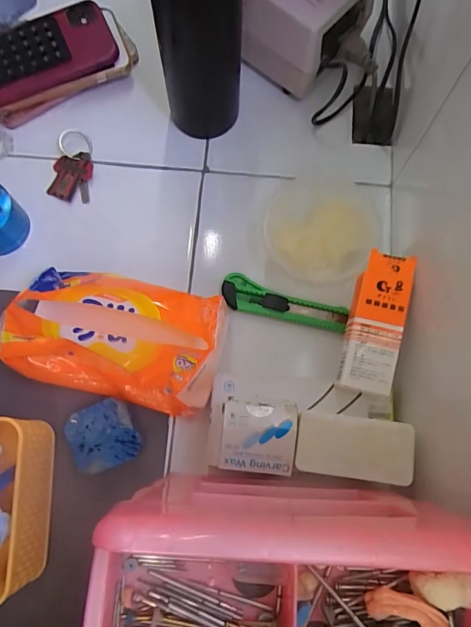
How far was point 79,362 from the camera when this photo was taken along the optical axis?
0.342 m

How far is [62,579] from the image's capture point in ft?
1.024

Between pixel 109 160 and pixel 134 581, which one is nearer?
pixel 134 581

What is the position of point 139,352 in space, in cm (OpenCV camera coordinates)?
(-7.4, 3.2, 31.0)

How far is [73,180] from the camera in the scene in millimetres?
425

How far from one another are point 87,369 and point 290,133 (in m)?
0.324

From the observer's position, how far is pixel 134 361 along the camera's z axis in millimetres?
314

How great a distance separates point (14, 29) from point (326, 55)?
1.033 ft

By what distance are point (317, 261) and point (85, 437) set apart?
25.5 centimetres

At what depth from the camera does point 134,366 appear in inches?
12.51

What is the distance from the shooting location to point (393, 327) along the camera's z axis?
0.329m

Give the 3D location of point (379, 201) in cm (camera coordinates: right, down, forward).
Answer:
(14.4, -10.9, 42.4)

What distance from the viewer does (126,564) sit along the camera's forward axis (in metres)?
0.167

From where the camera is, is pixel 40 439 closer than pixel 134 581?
No

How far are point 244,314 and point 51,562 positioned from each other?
0.268 meters

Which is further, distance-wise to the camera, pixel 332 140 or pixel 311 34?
pixel 332 140

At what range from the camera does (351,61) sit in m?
0.441

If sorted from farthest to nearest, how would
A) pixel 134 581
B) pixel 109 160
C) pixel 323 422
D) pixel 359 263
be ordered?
1. pixel 109 160
2. pixel 359 263
3. pixel 323 422
4. pixel 134 581

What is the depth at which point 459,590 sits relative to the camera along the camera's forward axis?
0.479ft

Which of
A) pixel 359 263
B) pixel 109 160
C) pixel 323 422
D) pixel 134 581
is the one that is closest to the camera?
pixel 134 581

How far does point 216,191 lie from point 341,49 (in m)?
0.183

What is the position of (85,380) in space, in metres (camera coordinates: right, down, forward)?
(-0.131, 0.060, 0.349)

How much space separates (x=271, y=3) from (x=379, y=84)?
140 mm
